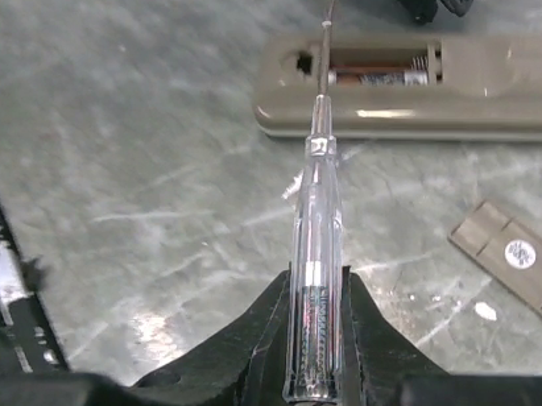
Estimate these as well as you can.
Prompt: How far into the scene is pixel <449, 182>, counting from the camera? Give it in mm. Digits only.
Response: 202

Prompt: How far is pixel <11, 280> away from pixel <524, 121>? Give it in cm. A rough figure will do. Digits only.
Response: 21

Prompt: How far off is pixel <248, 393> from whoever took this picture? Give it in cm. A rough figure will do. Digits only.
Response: 7

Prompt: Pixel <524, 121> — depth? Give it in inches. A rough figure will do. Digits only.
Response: 8

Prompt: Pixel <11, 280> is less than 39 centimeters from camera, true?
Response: Yes.

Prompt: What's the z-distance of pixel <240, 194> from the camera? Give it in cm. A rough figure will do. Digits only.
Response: 22

